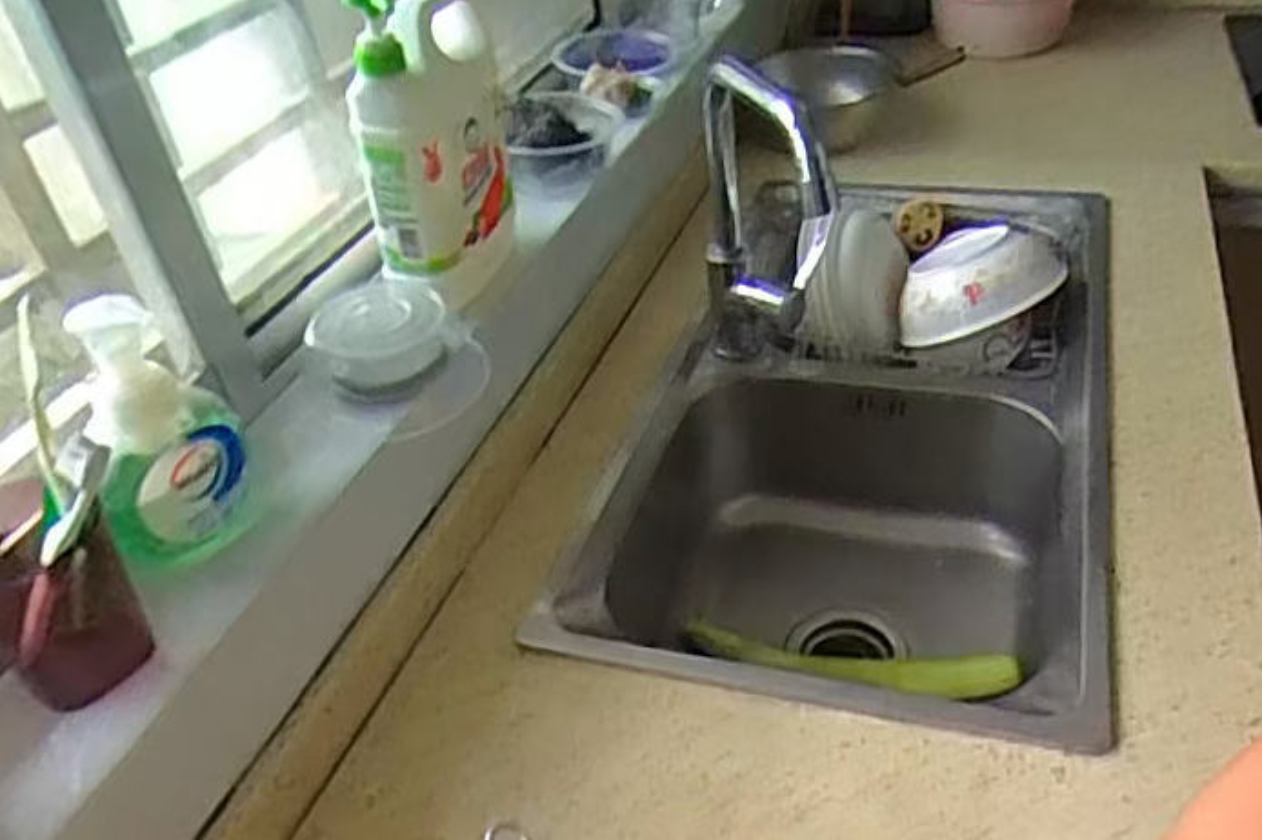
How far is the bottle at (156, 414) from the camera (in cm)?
60.3
